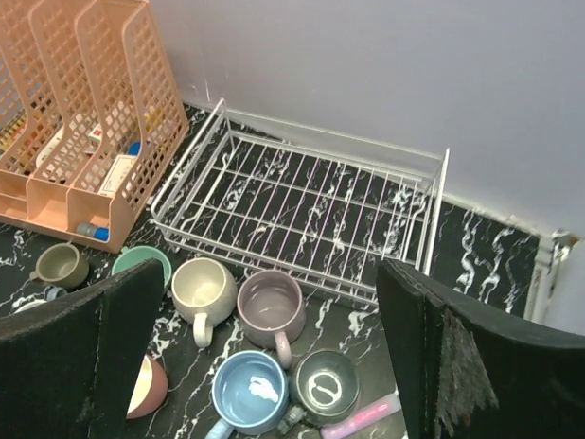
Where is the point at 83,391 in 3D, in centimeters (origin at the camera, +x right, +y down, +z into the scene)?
(-5.0, 4.1, 8.8)

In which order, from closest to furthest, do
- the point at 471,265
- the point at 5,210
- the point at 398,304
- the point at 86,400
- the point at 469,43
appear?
1. the point at 86,400
2. the point at 398,304
3. the point at 469,43
4. the point at 471,265
5. the point at 5,210

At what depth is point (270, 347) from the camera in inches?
21.65

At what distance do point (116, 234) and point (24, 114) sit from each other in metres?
0.349

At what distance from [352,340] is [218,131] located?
510 mm

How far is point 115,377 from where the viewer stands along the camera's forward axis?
0.344ft

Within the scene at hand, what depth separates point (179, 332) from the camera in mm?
580

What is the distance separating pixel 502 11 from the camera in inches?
18.08

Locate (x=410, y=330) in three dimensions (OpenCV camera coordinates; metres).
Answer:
(0.036, 0.034, 0.112)

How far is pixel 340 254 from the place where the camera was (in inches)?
25.50

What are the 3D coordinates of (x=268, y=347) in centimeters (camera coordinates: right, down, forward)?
(-3.6, 19.1, 55.2)

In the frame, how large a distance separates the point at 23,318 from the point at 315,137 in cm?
71.7

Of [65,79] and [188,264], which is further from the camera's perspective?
[65,79]

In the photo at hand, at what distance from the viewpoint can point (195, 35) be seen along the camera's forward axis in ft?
2.365

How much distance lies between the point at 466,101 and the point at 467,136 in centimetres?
6.6

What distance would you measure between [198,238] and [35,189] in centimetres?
33.3

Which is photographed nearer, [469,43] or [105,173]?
[469,43]

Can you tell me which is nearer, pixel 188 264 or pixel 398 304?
pixel 398 304

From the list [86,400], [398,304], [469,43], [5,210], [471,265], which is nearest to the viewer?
[86,400]

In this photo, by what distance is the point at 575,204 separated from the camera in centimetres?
61.7

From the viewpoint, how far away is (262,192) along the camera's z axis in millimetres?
718

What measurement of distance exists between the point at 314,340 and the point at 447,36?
0.477 metres

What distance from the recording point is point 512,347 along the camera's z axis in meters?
0.063
